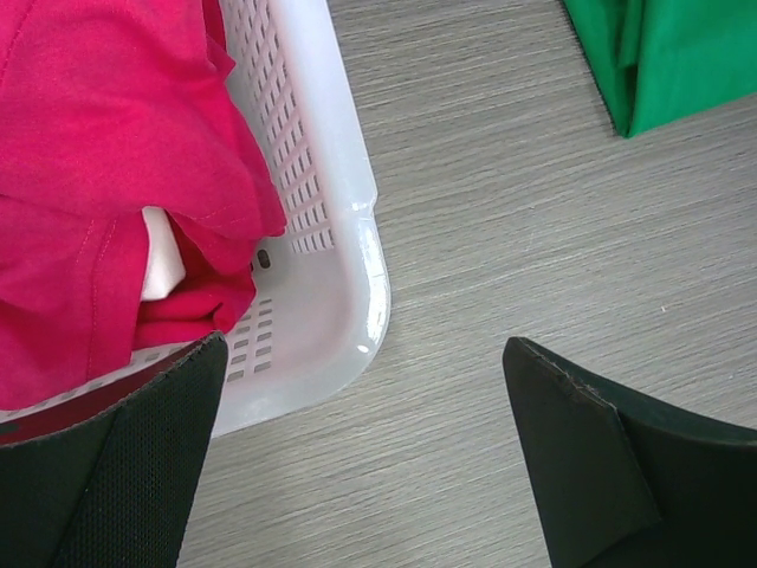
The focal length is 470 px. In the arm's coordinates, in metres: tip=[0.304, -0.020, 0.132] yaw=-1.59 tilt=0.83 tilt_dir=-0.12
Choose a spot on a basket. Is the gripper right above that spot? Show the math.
Basket: at (311, 331)
Where the gripper would land: (365, 337)
Offset right in the image ≈ -0.019 m
Offset up in the image ≈ -0.001 m
Image right, in the arm's axes = (cos(yaw), sin(yaw)) = (cos(-1.59), sin(-1.59)) = (-0.019, -1.000)
Image up, in the arm's axes = (-sin(yaw), cos(yaw)) = (1.000, -0.019)
Move = offset right × image right + offset up × image up = -0.019 × (-0.019, -1.000) + (-0.001) × (1.000, -0.019) = (-0.001, 0.019) m
New position = tip + move = (0.304, -0.020) + (-0.001, 0.019) = (0.303, -0.001) m
Distance to move = √((-0.001)² + 0.019²) = 0.019 m
Lined up (within 0.02 m)? 0.019 < 0.02, so yes
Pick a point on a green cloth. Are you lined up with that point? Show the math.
Green cloth: at (668, 59)
Where the gripper would land: (365, 337)
Offset right in the image ≈ 0.180 m
Offset up in the image ≈ 0.141 m
Image right, in the arm's axes = (cos(yaw), sin(yaw)) = (cos(-1.59), sin(-1.59)) = (-0.019, -1.000)
Image up, in the arm's axes = (-sin(yaw), cos(yaw)) = (1.000, -0.019)
Move = offset right × image right + offset up × image up = 0.180 × (-0.019, -1.000) + 0.141 × (1.000, -0.019) = (0.138, -0.183) m
New position = tip + move = (0.304, -0.020) + (0.138, -0.183) = (0.442, -0.203) m
Distance to move = √(0.138² + (-0.183)²) = 0.229 m
Lined up (within 0.02 m)? 0.229 ≥ 0.02, so no
